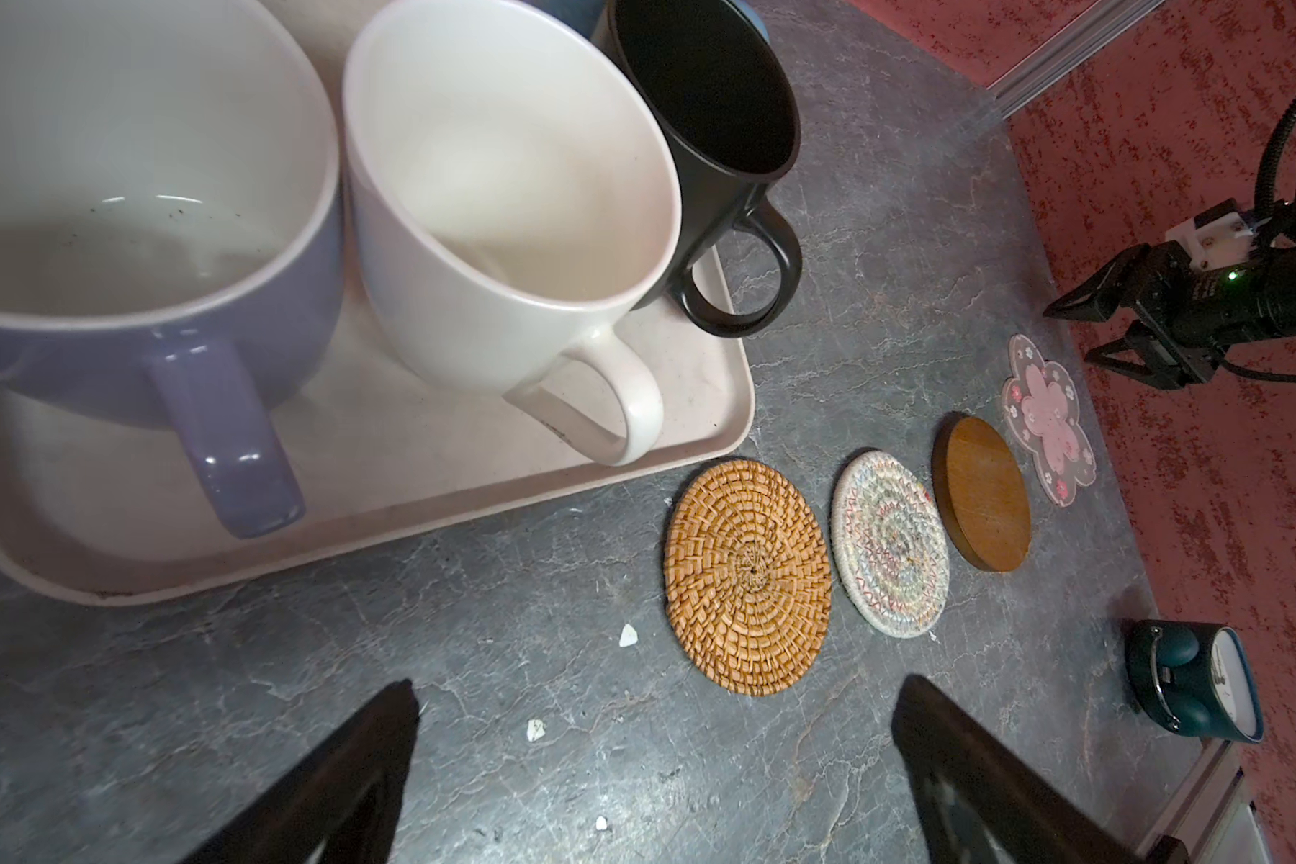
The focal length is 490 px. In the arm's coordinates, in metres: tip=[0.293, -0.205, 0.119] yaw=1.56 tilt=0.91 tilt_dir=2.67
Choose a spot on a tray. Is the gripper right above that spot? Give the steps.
Tray: at (92, 517)
Going straight down, the gripper lands at: (507, 657)
Offset right in the image: about -0.120 m
Offset up in the image: about 0.041 m
Image right, in the arm's axes = (cos(yaw), sin(yaw)) = (cos(1.56), sin(1.56)) = (0.011, 1.000)
Image up, in the arm's axes = (-sin(yaw), cos(yaw)) = (-1.000, 0.011)
Move = offset right * image right + offset up * image up = -0.120 * (0.011, 1.000) + 0.041 * (-1.000, 0.011) = (-0.042, -0.120) m
Goal = tip + move = (0.293, -0.205) + (-0.042, -0.120) = (0.251, -0.325) m
Distance to move = sqrt((-0.042)^2 + (-0.120)^2) = 0.127 m
Lined up (within 0.02 m)? 0.127 >= 0.02, so no
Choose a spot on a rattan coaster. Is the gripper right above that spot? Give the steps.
Rattan coaster: at (749, 583)
Going straight down, the gripper lands at: (507, 657)
Offset right in the image: about 0.116 m
Offset up in the image: about 0.026 m
Image right, in the arm's axes = (cos(yaw), sin(yaw)) = (cos(1.56), sin(1.56)) = (0.011, 1.000)
Image up, in the arm's axes = (-sin(yaw), cos(yaw)) = (-1.000, 0.011)
Move = offset right * image right + offset up * image up = 0.116 * (0.011, 1.000) + 0.026 * (-1.000, 0.011) = (-0.025, 0.116) m
Goal = tip + move = (0.293, -0.205) + (-0.025, 0.116) = (0.268, -0.089) m
Distance to move = sqrt((-0.025)^2 + 0.116^2) = 0.119 m
Lined up (within 0.02 m)? 0.119 >= 0.02, so no
